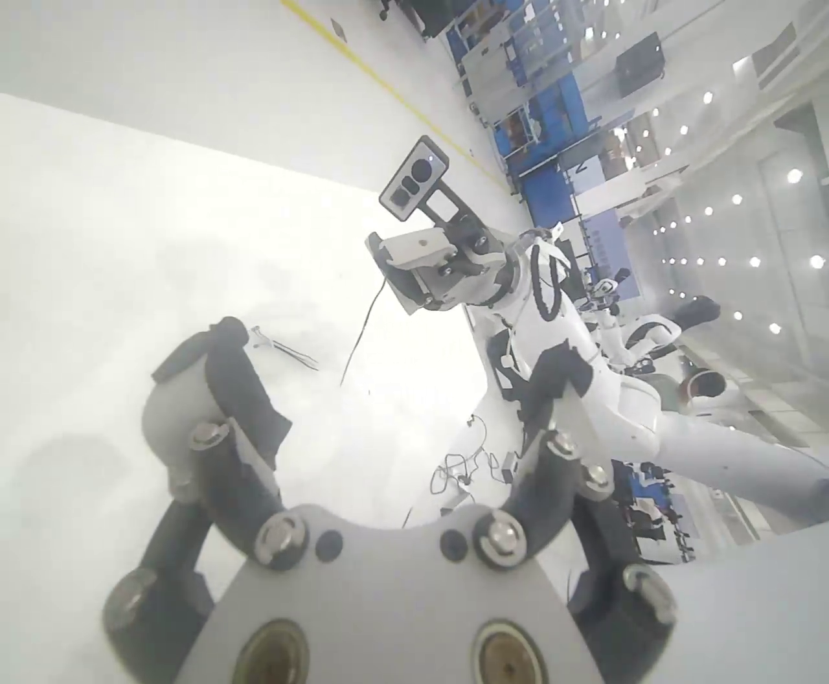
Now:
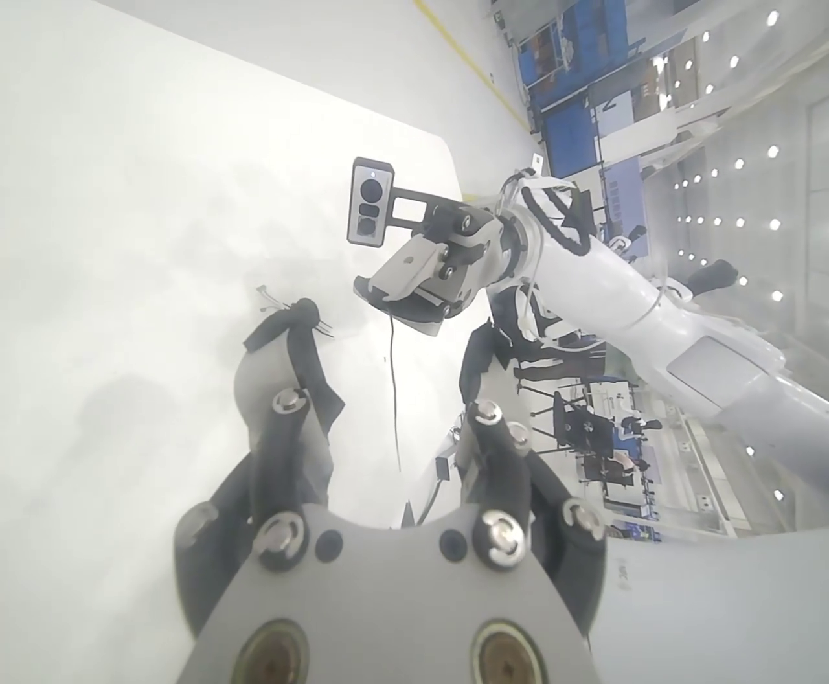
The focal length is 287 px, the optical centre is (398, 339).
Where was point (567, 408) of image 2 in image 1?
hidden
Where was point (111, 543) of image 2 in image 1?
[105, 554]
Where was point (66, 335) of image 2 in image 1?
[91, 369]
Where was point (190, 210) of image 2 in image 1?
[200, 270]
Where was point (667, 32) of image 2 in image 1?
[619, 110]
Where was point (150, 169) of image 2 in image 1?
[171, 241]
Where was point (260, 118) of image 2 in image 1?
[261, 199]
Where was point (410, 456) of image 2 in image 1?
[398, 491]
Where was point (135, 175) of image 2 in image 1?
[158, 246]
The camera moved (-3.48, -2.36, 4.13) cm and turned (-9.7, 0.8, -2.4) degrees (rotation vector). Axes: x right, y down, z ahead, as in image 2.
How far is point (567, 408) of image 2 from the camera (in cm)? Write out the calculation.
Same point in image 1: hidden, so can't triangulate
Estimated depth ≈ 302.1 cm
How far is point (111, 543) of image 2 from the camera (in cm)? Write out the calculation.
Same point in image 1: (105, 554)
Lens distortion: small
With the camera's turn undone = (105, 554) rotated by (9.7, -0.8, 2.4) degrees = (119, 477)
Shift in y = 477 - 543 = -66 px
Pixels from centre = 477 - 339 = 138 px
Depth = (focal length · move down - pixels from centre · move ahead) / shift = (287 · (-2.36) - 138 · 4.13) / (-66) = (-677.32 - 569.94) / (-66) = -1247.26 / (-66) = 18.9 cm
